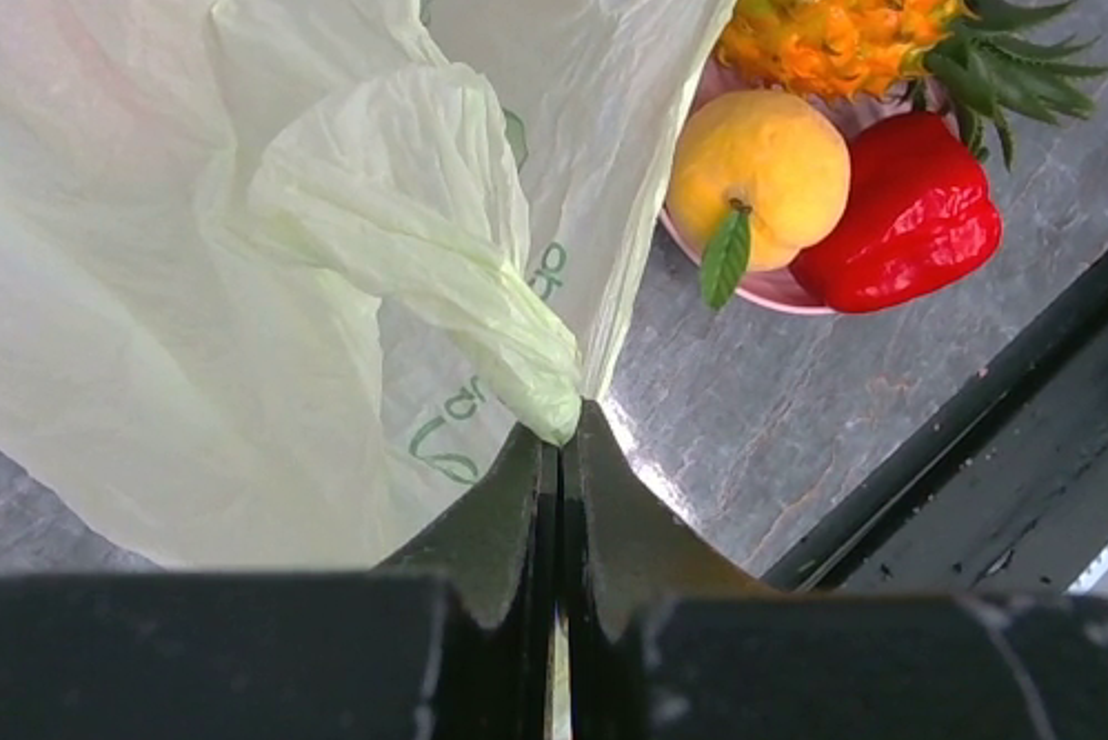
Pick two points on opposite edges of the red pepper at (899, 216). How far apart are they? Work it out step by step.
Physical size ≈ 9.0 cm
Endpoints: (809, 290), (971, 158)
Apparent size = √((971 − 809)² + (290 − 158)²) = 209 px
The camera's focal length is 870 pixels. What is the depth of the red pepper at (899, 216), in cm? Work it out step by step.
Distance = focal length × physical size ÷ apparent size = 870 × 9.0 ÷ 209 = 37.5 cm
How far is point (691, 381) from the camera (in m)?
0.422
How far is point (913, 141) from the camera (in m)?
0.391
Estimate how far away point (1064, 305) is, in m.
0.523
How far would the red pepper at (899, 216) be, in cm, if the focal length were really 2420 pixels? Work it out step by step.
Distance = focal length × physical size ÷ apparent size = 2420 × 9.0 ÷ 209 = 104.2 cm
